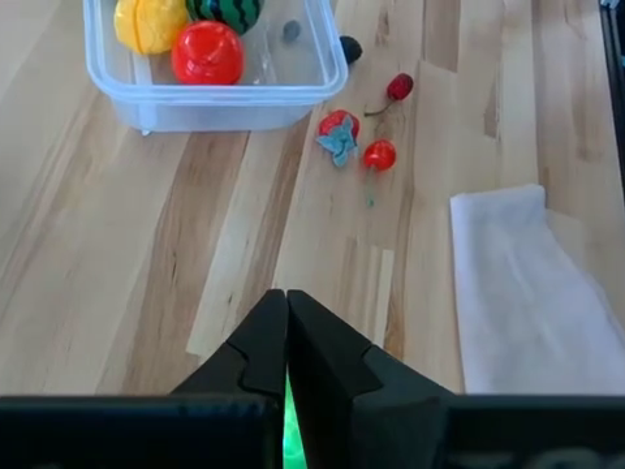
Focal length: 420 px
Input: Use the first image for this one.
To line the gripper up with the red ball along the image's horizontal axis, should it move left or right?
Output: left
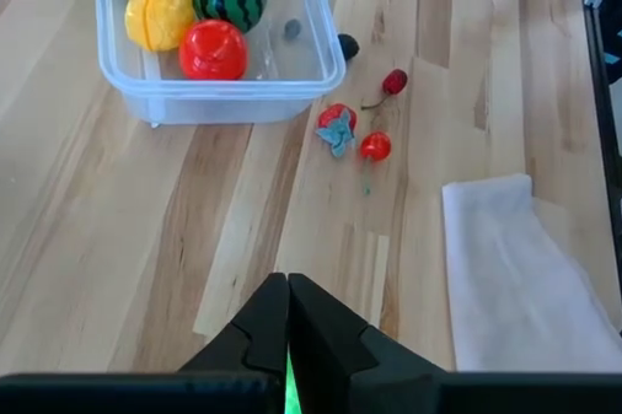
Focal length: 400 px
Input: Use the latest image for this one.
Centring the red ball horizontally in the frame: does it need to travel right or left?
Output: right
